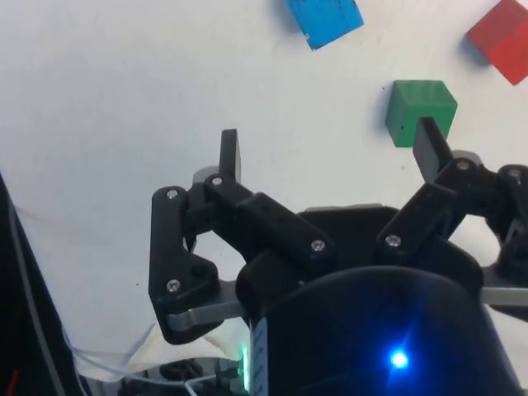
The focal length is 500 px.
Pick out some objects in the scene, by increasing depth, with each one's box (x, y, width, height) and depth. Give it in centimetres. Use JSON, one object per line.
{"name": "blue cube", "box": [287, 0, 77, 50], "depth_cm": 41.7}
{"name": "red cube", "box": [468, 0, 60, 85], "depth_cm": 44.2}
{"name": "green cube", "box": [386, 80, 72, 67], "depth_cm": 48.0}

